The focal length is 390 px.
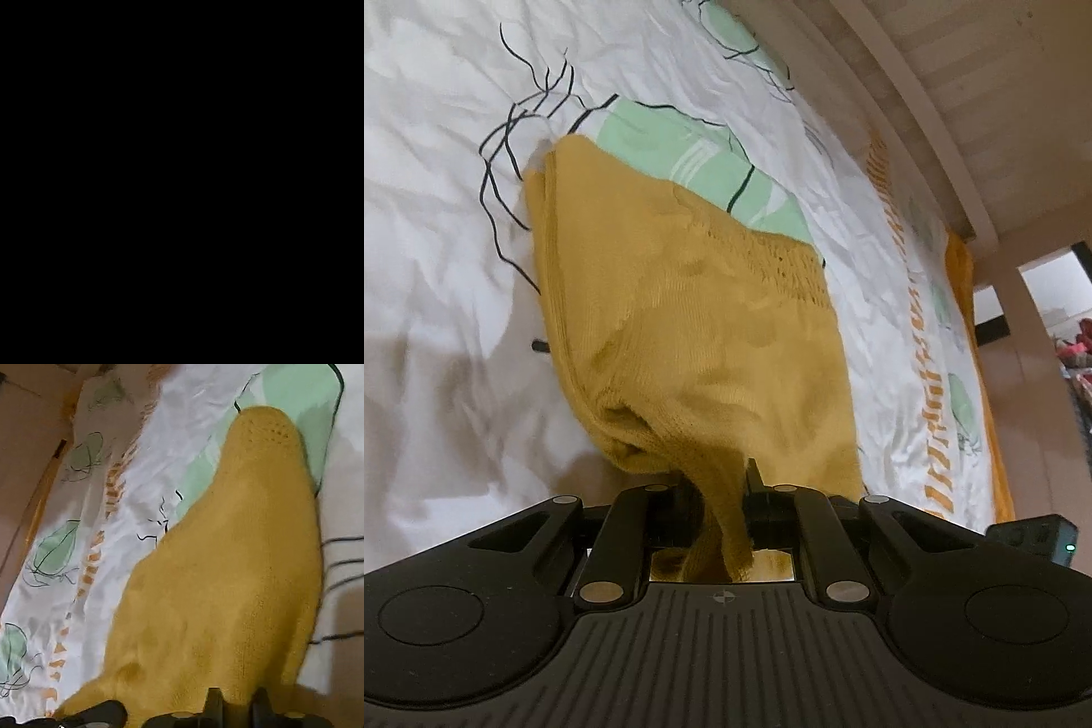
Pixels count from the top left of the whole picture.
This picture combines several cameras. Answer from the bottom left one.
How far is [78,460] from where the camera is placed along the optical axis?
94.1cm

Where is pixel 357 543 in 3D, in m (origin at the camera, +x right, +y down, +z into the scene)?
(0.074, -0.003, 0.154)

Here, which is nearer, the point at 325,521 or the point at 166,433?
the point at 325,521

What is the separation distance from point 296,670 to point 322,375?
19.4cm

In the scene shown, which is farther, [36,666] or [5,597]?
[5,597]

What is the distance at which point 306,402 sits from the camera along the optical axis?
0.815 ft

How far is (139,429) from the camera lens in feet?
2.69

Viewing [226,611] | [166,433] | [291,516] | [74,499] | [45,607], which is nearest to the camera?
[226,611]

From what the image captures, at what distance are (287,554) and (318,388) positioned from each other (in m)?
0.15

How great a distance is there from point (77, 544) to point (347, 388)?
68.5cm

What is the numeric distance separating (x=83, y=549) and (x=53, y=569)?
3.47 inches

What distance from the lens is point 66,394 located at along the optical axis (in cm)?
129.8

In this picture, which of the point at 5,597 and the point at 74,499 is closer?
the point at 74,499

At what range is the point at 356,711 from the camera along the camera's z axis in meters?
0.11

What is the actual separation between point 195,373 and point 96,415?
468 mm

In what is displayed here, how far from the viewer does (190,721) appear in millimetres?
88

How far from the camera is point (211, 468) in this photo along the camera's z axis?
350 mm

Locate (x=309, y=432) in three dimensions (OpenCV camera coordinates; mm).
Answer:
(77, -74, 230)

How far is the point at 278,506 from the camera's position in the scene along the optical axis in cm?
17.7

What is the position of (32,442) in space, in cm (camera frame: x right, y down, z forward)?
(-50.2, -35.4, 120.9)

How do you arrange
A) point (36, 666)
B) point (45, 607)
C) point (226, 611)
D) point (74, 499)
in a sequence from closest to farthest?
1. point (226, 611)
2. point (36, 666)
3. point (45, 607)
4. point (74, 499)

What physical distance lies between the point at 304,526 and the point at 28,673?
0.65 metres

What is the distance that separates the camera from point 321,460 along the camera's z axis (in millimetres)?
210
